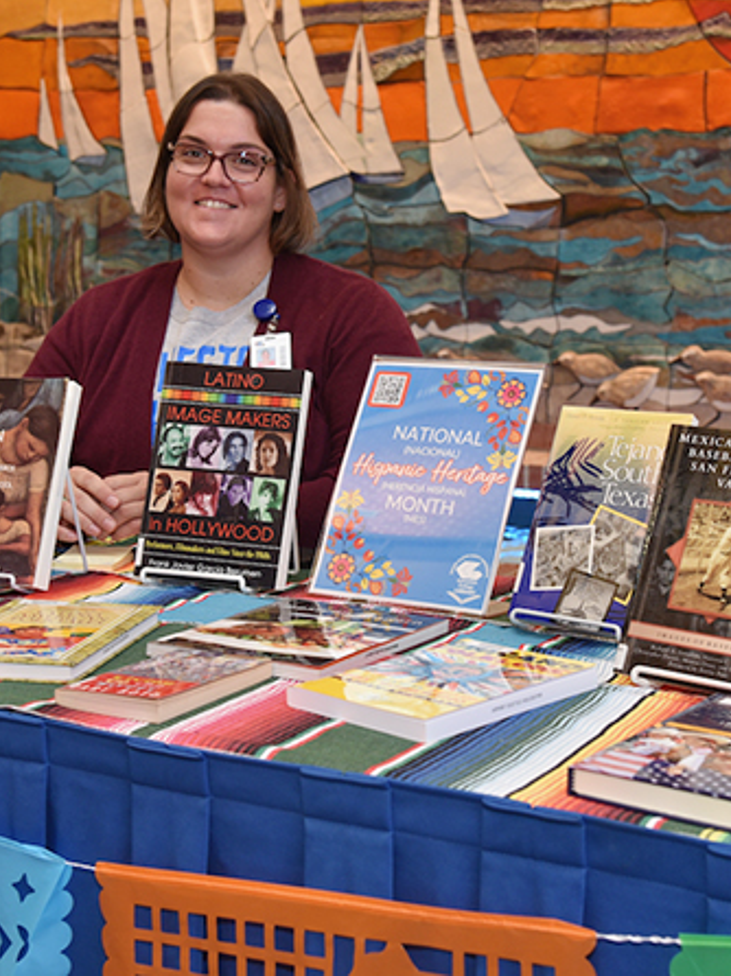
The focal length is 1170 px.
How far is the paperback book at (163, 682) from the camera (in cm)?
114.6
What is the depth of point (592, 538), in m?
1.378
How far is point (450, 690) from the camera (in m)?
1.118
